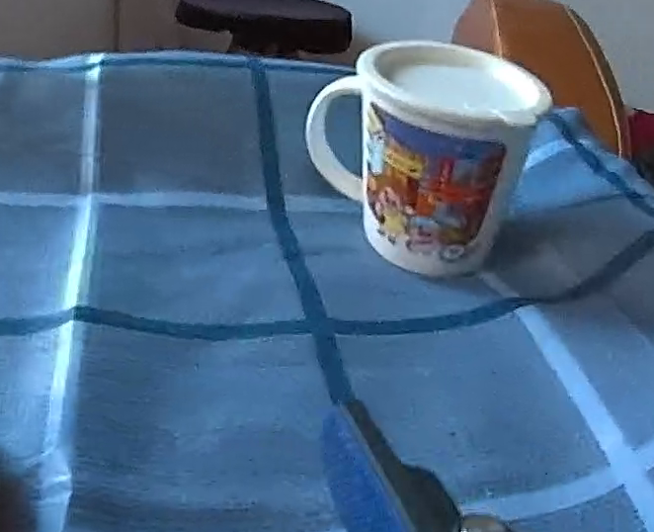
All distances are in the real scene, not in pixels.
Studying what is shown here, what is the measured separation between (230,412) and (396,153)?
14.2 cm

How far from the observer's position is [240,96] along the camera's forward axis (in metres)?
0.357

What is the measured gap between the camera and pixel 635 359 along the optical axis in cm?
24.2

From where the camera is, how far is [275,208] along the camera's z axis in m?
0.337

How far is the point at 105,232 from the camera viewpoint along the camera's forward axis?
0.282 meters

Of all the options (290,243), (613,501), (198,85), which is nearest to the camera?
(613,501)

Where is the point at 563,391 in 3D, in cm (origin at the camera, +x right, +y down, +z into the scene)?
(10.4, 5.1, 24.1)

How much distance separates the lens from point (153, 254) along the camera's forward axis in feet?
0.909

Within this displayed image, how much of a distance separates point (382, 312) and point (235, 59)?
0.650 feet

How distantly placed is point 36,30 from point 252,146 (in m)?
1.827

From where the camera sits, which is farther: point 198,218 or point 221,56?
point 221,56

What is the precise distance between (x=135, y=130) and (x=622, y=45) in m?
2.343

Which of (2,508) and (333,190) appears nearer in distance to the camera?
(2,508)

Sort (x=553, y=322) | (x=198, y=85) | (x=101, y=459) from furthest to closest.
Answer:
(x=198, y=85) → (x=553, y=322) → (x=101, y=459)

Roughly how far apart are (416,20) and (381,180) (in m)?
2.211

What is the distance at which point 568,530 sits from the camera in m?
0.187

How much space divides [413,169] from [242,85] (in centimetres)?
14.0

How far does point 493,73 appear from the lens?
1.016 ft

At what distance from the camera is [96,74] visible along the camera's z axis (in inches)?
13.28

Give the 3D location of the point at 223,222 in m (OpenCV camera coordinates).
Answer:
(-0.054, -0.023, 0.314)

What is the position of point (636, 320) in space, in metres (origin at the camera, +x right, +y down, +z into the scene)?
(0.149, 0.025, 0.259)

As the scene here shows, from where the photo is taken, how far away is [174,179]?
1.076 feet

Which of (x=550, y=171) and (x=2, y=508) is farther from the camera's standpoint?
(x=550, y=171)
